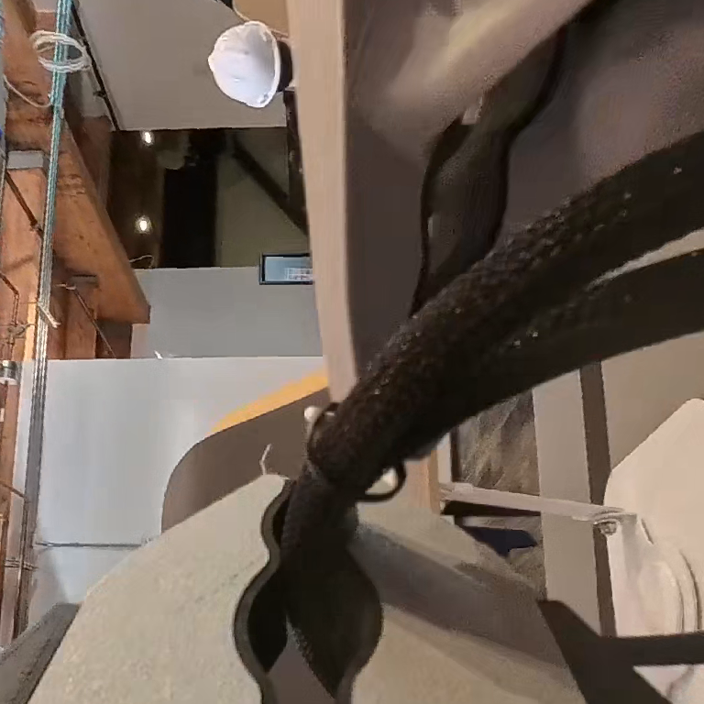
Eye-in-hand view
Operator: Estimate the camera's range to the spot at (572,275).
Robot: ~0.076 meters
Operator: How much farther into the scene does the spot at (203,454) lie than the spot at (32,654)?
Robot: ~0.514 meters
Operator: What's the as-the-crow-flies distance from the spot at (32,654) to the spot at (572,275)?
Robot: ~0.071 meters
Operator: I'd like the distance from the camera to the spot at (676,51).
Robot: ~0.111 meters
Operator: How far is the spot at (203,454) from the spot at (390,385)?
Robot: ~0.529 meters
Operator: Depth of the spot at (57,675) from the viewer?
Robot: ~0.075 meters
